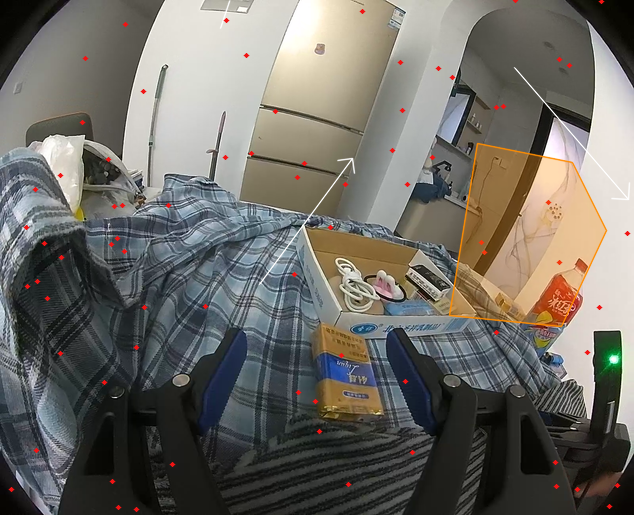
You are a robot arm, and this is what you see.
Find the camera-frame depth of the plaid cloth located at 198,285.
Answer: 23.8 centimeters
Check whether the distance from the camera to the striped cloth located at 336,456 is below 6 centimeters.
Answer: No
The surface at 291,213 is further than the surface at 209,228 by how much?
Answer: 17.0 centimeters
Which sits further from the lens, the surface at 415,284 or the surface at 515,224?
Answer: The surface at 515,224
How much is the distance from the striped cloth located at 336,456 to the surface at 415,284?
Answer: 28.0 centimeters
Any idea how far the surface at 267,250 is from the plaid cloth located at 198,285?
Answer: 12.7 centimeters
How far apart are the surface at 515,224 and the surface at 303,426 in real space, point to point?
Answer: 224.8 centimeters
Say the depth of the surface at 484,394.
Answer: 6.2 centimeters
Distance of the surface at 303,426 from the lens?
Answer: 12.7 centimeters
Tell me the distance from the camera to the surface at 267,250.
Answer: 34.3 centimeters
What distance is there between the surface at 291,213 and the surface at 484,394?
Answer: 47.2 centimeters
